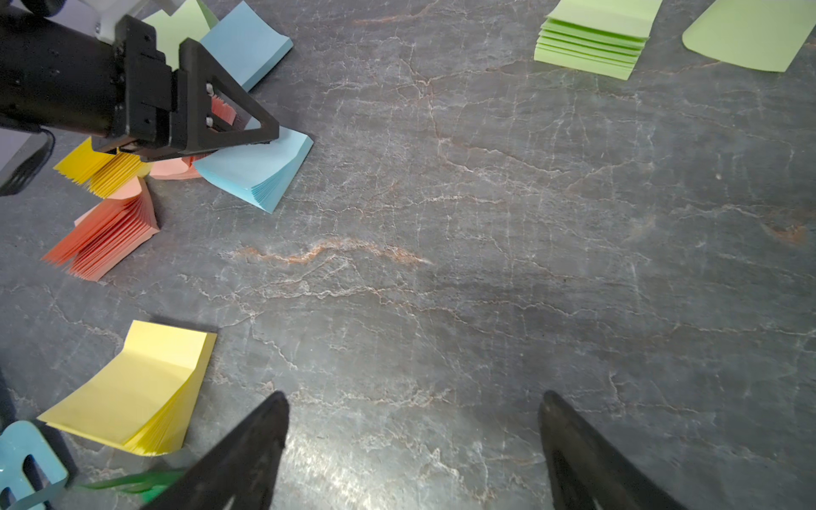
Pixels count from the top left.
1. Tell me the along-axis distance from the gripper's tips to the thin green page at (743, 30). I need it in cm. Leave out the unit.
20.8
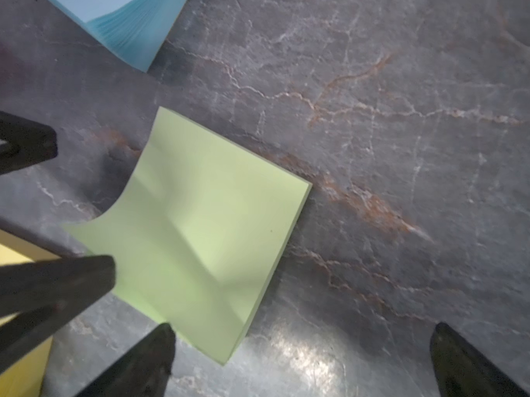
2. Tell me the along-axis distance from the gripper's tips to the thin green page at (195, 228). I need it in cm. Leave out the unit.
3.3
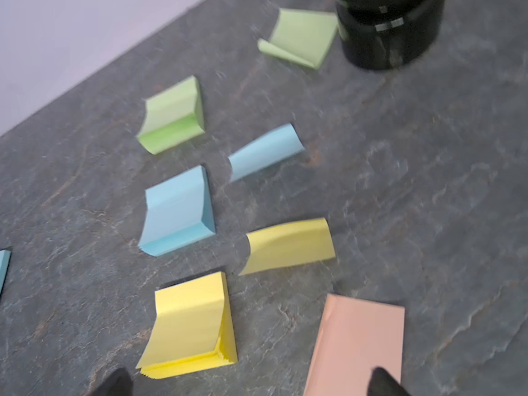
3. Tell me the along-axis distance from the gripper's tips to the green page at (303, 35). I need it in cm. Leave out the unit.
33.4
